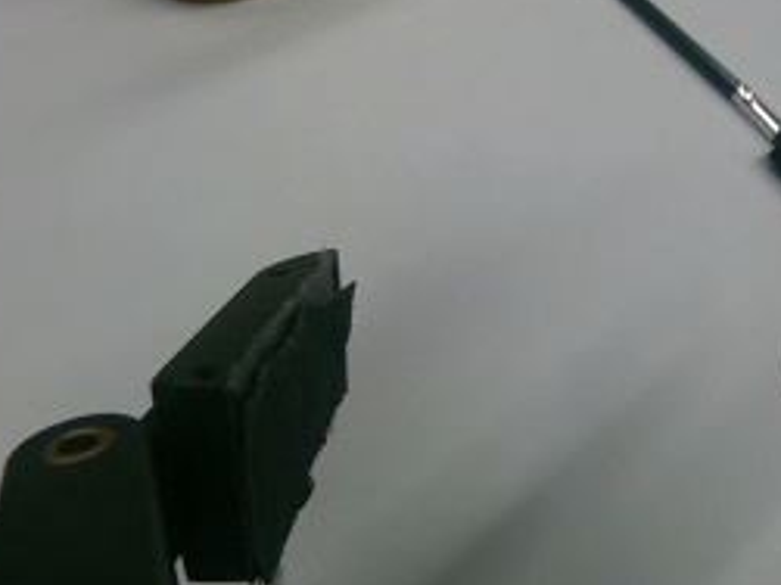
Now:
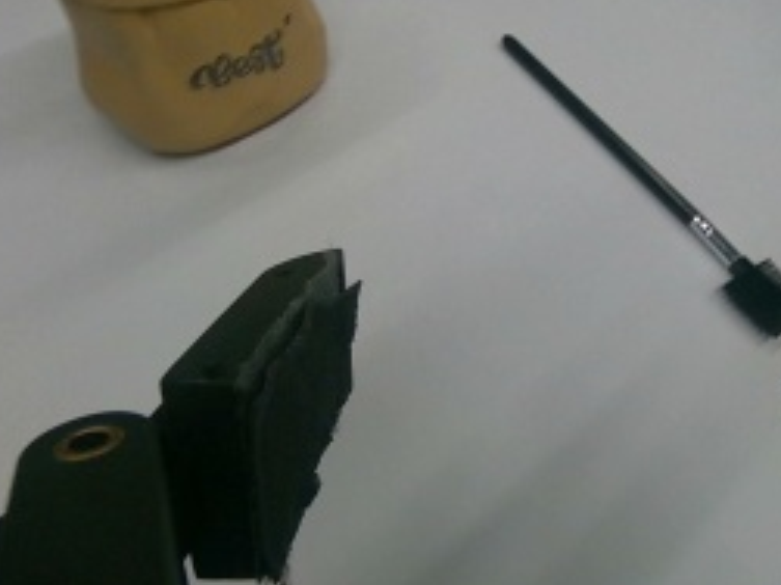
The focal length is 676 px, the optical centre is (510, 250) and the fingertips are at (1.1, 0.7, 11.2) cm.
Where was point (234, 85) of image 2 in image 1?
out of view
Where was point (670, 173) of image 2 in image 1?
[711, 45]
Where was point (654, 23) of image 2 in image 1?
out of view
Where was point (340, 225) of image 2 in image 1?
[361, 103]
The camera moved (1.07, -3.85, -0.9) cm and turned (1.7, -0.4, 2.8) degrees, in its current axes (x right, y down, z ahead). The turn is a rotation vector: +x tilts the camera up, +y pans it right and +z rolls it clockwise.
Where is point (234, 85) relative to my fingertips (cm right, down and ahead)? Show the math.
In image 1: out of view, so can't triangulate
Depth by eye ~ 22.3 cm
Right of the camera = (x - centre x) * depth / focal length = (234 - 510) * 22.3 / 676 = -9.1 cm
Down from the camera = (y - centre y) * depth / focal length = (85 - 250) * 22.3 / 676 = -5.4 cm
From the fingertips = (right, down, depth) - fingertips = (-9.1, -5.4, 22.3) - (1.1, 0.7, 11.2) = (-10.2, -6.1, 11.1) cm
Would the fingertips close on that exact spot? no
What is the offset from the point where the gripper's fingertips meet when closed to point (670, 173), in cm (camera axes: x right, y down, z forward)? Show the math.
In image 1: (711, 45)
Lens distortion: small
Without the rotation = (711, 45) rotated by (-1.7, 0.4, -2.8) degrees = (705, 57)
Disparity in y = 57 - 173 = -116 px
Pixels from centre = 57 - 250 = -193 px
Depth = (focal length * move down - pixels from centre * move ahead) / disparity = (676 * (-3.85) - (-193) * (-0.9)) / (-116) = (-2602.6 - 173.7) / (-116) = -2776.3 / (-116) = 23.9 cm
Right of the camera = (x - centre x) * depth / focal length = (670 - 510) * 23.9 / 676 = 5.7 cm
Down from the camera = (y - centre y) * depth / focal length = (173 - 250) * 23.9 / 676 = -2.7 cm
From the fingertips = (right, down, depth) - fingertips = (5.7, -2.7, 23.9) - (1.1, 0.7, 11.2) = (4.6, -3.4, 12.7) cm
Would the fingertips close on that exact spot? no
